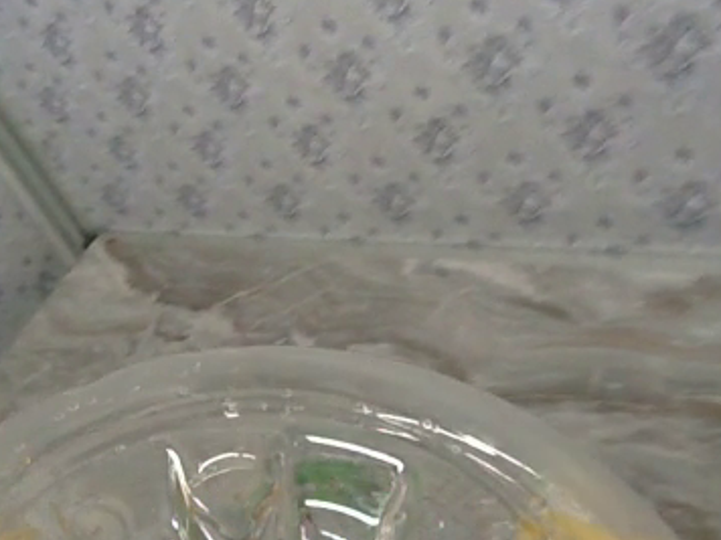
<question>The surface at column 422, row 261 closer than 50 cm to the lens? (yes/no)</question>
<answer>No</answer>
<question>Is the surface at column 705, row 98 located more distant from the camera compared to the surface at column 175, row 138? (yes/no)</question>
<answer>No</answer>
<question>Under 40 cm from the camera, the surface at column 244, row 300? (yes/no)</question>
<answer>No</answer>
